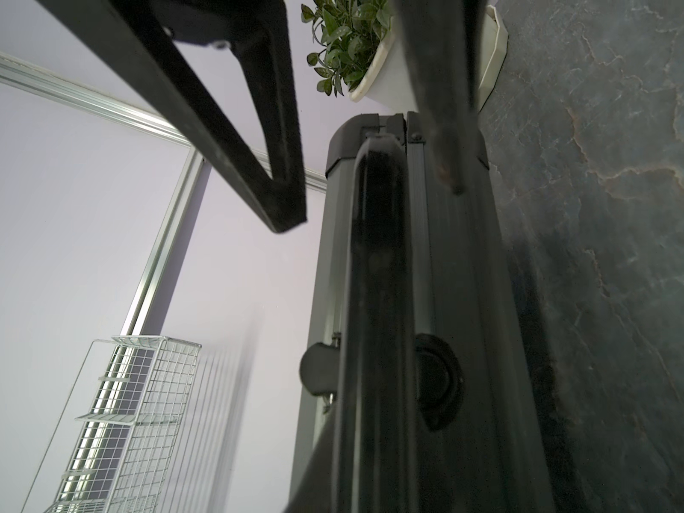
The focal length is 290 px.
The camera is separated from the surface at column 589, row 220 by 19 cm.
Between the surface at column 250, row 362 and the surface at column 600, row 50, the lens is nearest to the surface at column 600, row 50.
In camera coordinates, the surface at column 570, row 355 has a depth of 19 cm.
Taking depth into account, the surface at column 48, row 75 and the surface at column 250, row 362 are 68 cm apart.
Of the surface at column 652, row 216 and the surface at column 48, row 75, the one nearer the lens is the surface at column 652, row 216.
